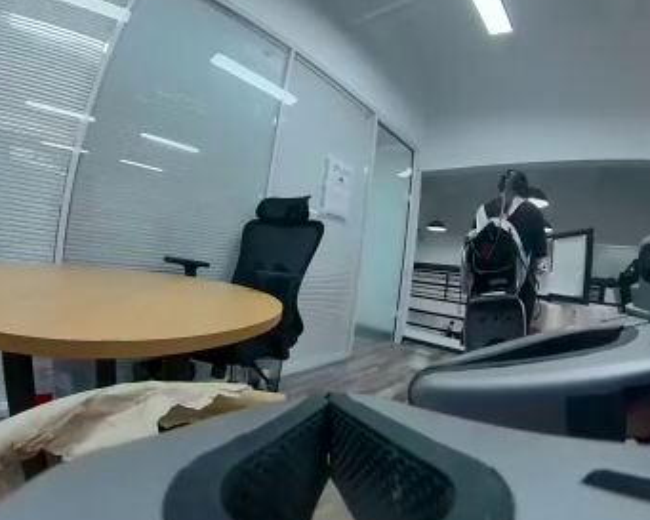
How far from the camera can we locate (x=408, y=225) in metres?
3.171

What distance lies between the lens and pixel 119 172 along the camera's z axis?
112.0 cm

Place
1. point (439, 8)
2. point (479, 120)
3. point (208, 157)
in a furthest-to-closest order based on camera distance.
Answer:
1. point (479, 120)
2. point (439, 8)
3. point (208, 157)

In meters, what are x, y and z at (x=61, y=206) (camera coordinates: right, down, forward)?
(-1.128, -0.220, 0.956)

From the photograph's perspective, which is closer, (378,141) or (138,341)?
(138,341)

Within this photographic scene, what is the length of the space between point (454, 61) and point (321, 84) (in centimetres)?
210.3

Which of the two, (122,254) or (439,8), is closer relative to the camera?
(122,254)

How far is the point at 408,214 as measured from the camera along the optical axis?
3.161 meters

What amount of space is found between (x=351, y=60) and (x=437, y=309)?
282.1 centimetres

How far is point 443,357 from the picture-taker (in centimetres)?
279.8

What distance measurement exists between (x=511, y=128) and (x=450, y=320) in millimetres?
2224

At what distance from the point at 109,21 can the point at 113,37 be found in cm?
9.4

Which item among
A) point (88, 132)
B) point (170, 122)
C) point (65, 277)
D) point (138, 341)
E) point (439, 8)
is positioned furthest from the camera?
point (439, 8)

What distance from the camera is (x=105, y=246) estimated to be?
111.3 cm

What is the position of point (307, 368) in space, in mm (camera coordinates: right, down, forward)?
(-129, 840, 2144)

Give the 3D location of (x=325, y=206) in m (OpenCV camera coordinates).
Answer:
(0.001, -0.404, 2.146)

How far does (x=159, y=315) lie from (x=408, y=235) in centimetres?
299.8

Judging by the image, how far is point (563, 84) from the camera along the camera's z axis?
218.7 cm

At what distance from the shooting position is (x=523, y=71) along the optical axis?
2.448 m

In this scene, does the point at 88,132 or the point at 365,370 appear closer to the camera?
the point at 88,132

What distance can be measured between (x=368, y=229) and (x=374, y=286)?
1.879 feet

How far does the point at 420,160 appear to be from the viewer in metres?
3.215

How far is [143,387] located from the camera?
11.51 inches
